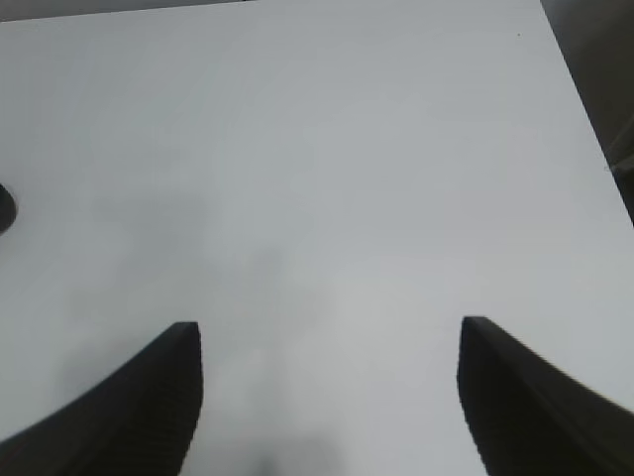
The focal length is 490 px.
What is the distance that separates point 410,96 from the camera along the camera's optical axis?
0.509m

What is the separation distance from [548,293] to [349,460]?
0.194m

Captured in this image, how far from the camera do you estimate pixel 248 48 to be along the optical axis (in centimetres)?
55.8

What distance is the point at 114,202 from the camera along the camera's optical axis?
1.428 feet

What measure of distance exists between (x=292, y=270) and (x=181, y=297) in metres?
0.088

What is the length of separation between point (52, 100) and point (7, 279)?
20.8cm

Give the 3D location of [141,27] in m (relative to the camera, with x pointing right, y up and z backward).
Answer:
(-0.205, 0.226, -0.583)

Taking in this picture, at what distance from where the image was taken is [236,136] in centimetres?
48.0

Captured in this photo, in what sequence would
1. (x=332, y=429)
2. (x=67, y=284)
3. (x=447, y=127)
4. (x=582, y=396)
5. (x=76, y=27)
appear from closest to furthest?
(x=582, y=396)
(x=332, y=429)
(x=67, y=284)
(x=447, y=127)
(x=76, y=27)

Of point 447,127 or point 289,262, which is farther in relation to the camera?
point 447,127

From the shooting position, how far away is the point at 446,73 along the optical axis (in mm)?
528

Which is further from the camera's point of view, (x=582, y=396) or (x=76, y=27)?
(x=76, y=27)

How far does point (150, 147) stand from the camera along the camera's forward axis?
47.3cm

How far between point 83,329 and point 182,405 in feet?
0.991

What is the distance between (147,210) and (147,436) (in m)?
0.365

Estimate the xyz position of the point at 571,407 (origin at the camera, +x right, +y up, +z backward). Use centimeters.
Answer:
(3.9, -2.9, -7.8)

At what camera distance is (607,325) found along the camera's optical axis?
1.197 feet

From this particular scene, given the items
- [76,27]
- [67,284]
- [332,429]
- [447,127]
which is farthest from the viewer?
[76,27]

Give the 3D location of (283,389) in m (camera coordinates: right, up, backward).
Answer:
(-0.023, -0.116, -0.342)

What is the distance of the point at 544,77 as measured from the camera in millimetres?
521

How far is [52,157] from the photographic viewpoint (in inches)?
18.37

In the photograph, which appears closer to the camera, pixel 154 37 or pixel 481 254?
pixel 481 254

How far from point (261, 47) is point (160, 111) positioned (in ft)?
0.457
